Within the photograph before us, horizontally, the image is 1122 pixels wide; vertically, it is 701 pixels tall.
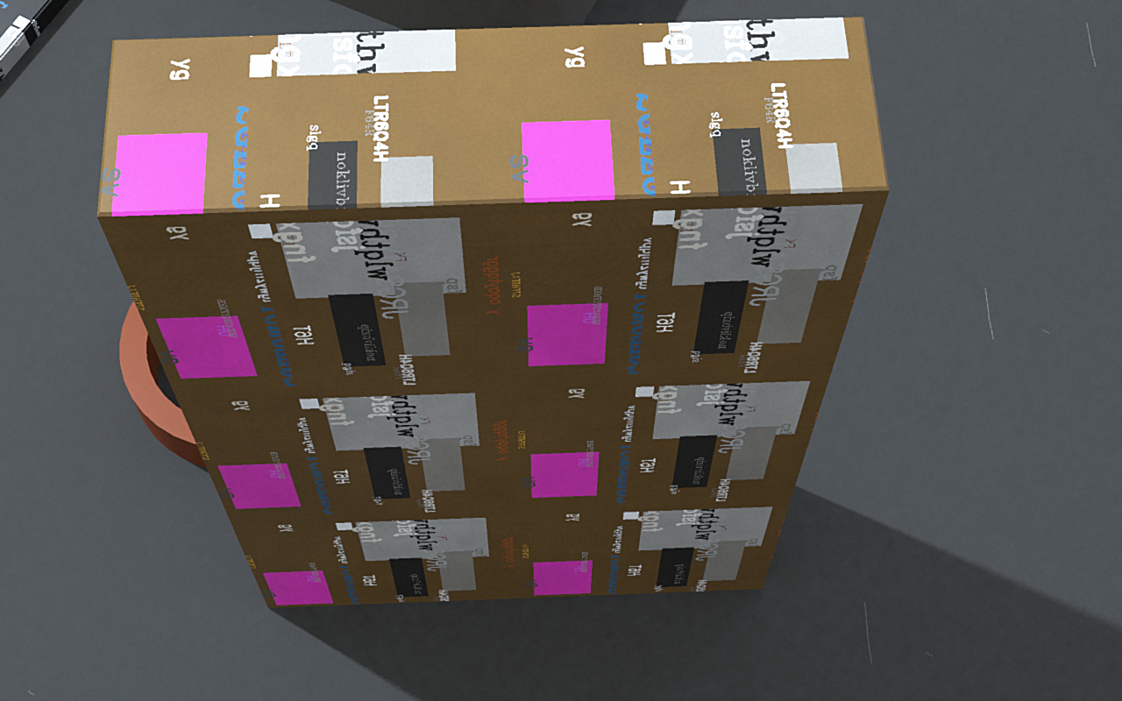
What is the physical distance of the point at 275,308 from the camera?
48.3cm

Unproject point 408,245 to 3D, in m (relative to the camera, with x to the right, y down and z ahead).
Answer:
(-0.039, -0.027, 0.457)

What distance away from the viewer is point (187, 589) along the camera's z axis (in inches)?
27.86

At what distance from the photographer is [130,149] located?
446 millimetres

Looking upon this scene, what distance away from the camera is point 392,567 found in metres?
0.668

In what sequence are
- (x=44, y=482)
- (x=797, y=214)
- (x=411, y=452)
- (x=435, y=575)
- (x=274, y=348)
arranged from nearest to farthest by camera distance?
(x=797, y=214) < (x=274, y=348) < (x=411, y=452) < (x=435, y=575) < (x=44, y=482)

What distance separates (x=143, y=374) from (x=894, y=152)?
346 millimetres

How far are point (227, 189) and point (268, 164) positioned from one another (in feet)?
0.040

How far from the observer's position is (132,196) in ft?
1.442

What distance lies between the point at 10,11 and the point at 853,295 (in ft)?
1.618

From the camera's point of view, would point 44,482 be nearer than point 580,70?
No

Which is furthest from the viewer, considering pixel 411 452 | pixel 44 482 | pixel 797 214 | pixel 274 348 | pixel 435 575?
pixel 44 482

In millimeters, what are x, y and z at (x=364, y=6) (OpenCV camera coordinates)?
(-92, -162, 832)

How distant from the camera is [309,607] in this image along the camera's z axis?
2.311ft

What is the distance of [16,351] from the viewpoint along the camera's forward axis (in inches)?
29.74

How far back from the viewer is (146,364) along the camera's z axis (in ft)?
2.383

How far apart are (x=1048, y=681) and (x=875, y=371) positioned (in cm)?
14.7

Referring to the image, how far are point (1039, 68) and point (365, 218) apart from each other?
479mm

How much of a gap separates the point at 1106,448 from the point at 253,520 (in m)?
0.355

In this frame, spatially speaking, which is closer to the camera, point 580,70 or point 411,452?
point 580,70

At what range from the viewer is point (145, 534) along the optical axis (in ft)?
2.355

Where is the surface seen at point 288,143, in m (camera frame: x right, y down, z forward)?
(-0.069, -0.052, 0.447)

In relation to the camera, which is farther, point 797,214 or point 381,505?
point 381,505
